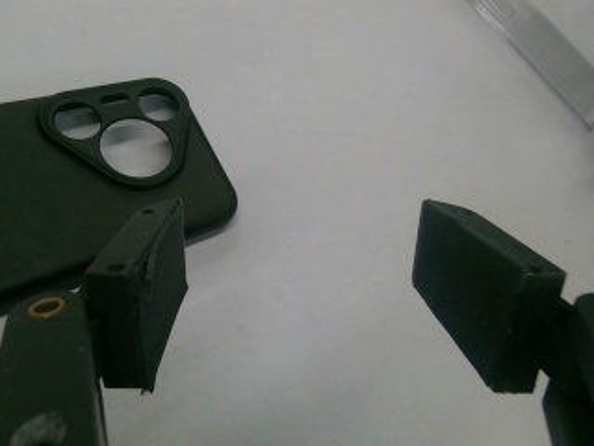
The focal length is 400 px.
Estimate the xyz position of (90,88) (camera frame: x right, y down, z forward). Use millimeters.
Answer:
(-89, -58, 166)

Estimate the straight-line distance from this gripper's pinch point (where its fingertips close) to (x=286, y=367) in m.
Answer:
0.08

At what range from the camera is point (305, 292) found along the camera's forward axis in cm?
18.2

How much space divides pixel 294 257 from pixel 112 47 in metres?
0.14

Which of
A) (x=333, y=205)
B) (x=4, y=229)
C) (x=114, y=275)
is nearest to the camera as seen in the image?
(x=114, y=275)

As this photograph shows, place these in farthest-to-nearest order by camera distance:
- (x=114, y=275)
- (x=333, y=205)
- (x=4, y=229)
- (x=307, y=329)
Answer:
(x=333, y=205) → (x=307, y=329) → (x=4, y=229) → (x=114, y=275)

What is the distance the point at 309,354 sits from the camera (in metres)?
0.17

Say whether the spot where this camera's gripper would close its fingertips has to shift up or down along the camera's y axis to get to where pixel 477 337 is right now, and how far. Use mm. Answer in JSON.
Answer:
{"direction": "down", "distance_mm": 21}

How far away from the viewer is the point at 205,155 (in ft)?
0.58

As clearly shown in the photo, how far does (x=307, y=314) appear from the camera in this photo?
179 millimetres

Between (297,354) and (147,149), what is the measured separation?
0.366ft

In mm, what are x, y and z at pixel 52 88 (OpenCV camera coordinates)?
(-109, -60, 169)

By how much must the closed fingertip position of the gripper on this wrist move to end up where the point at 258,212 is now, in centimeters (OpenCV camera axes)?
(-1.8, -0.7, 7.7)

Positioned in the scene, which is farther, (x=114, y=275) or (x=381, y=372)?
(x=381, y=372)

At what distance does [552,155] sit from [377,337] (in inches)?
8.77

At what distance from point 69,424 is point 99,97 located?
0.15 meters

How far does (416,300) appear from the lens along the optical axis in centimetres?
20.8

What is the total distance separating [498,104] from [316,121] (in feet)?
0.55

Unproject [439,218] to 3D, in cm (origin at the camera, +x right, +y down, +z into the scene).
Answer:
(3.3, -0.1, 9.8)

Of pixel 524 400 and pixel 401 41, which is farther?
pixel 401 41

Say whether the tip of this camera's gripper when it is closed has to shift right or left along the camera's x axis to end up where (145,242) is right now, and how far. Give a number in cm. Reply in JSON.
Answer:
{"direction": "left", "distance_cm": 2.9}

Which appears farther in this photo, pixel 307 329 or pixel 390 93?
pixel 390 93

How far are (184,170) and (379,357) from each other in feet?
0.39

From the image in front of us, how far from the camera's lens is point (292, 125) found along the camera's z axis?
22.1 cm

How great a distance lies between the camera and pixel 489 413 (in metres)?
0.20

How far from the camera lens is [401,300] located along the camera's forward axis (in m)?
0.20

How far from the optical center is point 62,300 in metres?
0.07
